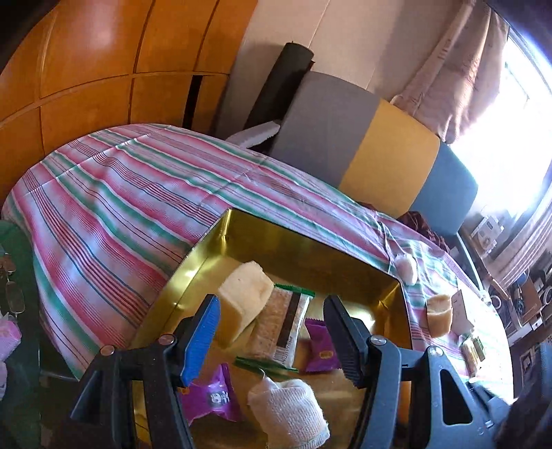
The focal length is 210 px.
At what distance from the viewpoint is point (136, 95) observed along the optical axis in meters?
0.54

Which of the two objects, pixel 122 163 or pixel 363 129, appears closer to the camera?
pixel 122 163

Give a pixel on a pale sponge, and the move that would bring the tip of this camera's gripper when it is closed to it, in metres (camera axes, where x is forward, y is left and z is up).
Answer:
(242, 301), offset (0.040, 0.024, -0.014)

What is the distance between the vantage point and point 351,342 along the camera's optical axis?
0.246 ft

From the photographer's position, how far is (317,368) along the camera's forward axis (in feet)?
0.60

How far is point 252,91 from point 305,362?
1.36m

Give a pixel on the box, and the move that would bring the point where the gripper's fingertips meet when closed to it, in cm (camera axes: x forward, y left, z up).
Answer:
[311,245], offset (15.0, -5.4, 2.9)

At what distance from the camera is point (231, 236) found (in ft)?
0.96

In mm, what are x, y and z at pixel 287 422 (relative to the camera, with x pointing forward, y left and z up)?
(120, -13, -141)

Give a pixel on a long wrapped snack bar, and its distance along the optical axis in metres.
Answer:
[286,321], 0.208 metres

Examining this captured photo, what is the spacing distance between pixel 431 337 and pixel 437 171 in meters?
0.90

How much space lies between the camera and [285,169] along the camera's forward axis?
0.50m

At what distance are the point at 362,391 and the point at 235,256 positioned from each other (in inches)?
9.56

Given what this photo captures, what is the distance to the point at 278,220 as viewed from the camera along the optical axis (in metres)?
0.36

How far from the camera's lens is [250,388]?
0.559 ft

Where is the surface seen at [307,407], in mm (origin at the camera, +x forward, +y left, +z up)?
(132, -29, -135)

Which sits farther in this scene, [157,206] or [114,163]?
[114,163]

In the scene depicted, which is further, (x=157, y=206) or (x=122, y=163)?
(x=122, y=163)

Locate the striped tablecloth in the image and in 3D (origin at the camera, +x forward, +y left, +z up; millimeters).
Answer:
(121, 207), at (272, 237, 53)

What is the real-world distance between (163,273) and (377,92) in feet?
4.23

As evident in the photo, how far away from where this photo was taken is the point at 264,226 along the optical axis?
277 millimetres

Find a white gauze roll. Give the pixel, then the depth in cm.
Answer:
(286, 411), 12.7 cm
